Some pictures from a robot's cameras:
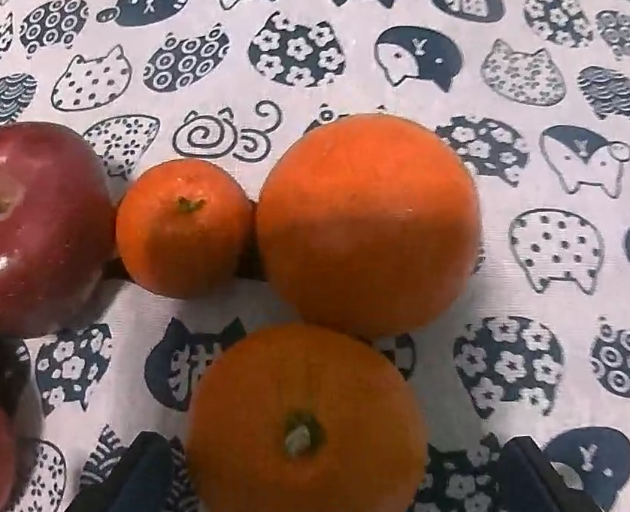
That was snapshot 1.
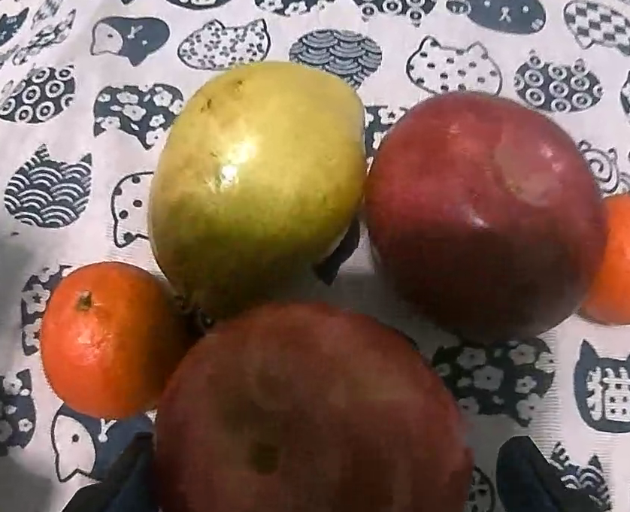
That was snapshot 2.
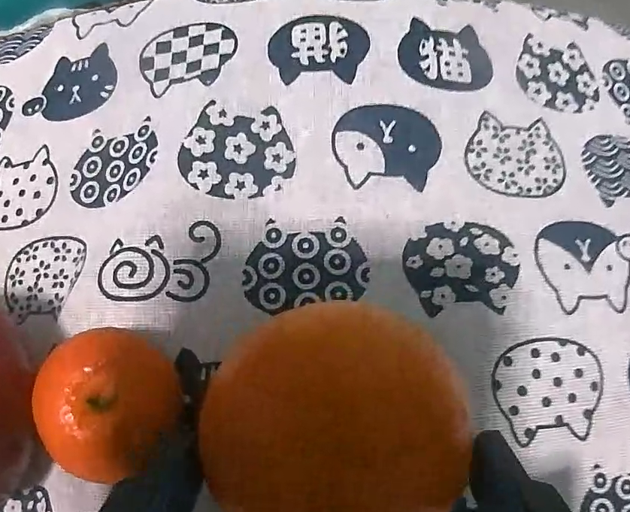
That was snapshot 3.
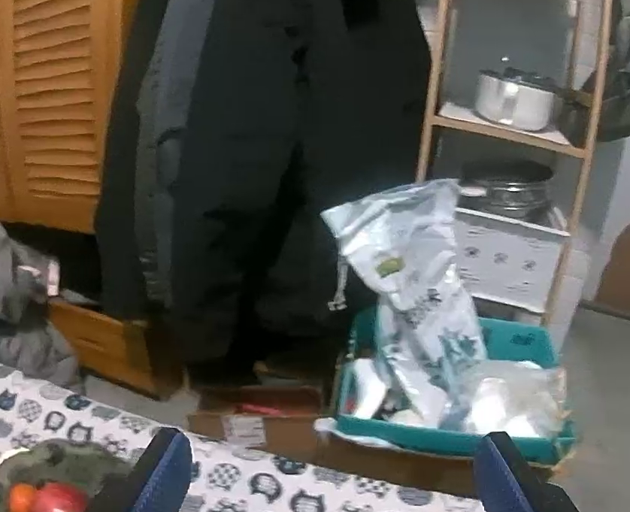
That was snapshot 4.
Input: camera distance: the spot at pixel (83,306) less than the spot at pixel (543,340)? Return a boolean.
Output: False
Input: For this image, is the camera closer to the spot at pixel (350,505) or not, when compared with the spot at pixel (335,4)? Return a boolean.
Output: True
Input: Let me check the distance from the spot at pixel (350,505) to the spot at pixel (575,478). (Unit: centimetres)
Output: 76.9 centimetres
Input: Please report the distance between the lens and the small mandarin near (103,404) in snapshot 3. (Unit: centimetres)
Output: 10.2 centimetres
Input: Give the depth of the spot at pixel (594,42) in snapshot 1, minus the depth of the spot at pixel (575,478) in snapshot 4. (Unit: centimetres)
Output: -68.1 centimetres
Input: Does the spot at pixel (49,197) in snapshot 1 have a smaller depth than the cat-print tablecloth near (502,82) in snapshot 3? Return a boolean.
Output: True
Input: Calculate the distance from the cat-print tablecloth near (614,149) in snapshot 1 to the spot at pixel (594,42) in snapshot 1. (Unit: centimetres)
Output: 6.7 centimetres
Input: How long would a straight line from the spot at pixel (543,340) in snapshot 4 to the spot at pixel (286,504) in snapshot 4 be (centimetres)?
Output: 55.2 centimetres
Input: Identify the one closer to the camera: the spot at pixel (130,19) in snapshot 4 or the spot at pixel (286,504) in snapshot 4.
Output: The spot at pixel (286,504) in snapshot 4
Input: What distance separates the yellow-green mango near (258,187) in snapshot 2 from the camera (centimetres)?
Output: 10.7 centimetres
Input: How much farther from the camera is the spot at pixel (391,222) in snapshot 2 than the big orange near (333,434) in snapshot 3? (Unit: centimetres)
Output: 3.0 centimetres
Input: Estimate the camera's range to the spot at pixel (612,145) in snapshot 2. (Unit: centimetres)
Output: 16.8 centimetres
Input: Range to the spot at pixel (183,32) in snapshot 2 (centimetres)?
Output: 20.1 centimetres
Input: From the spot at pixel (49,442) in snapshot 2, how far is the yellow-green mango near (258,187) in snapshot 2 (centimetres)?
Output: 11.2 centimetres
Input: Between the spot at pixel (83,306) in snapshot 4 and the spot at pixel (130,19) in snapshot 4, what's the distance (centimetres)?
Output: 67.7 centimetres
